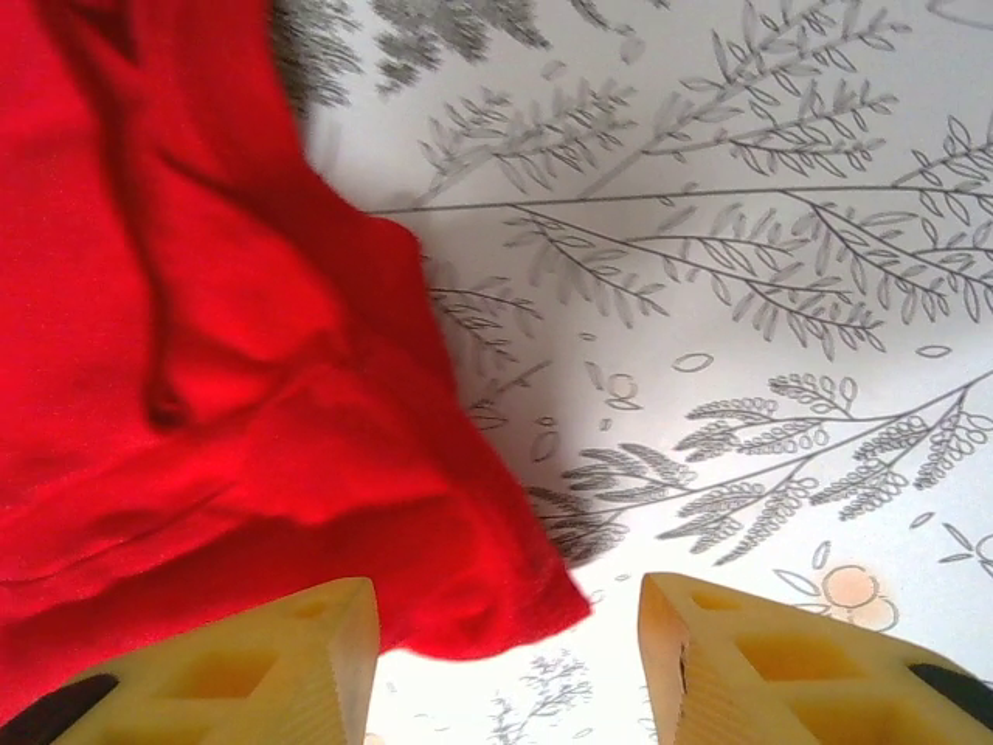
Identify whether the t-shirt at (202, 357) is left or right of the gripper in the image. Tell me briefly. The t-shirt at (202, 357) is positioned to the gripper's left.
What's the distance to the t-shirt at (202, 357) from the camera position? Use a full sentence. Along the camera's viewing axis, the t-shirt at (202, 357) is 14.5 centimetres out.
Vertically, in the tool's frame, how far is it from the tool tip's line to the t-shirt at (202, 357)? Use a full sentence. The TCP, moving up or down in the tool frame to center on the t-shirt at (202, 357), needs to go 1.4 centimetres up.
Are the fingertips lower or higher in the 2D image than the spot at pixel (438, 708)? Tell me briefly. The fingertips are higher in the 2D image.
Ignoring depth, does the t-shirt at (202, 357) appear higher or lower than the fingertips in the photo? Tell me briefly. The t-shirt at (202, 357) is higher in the photo.
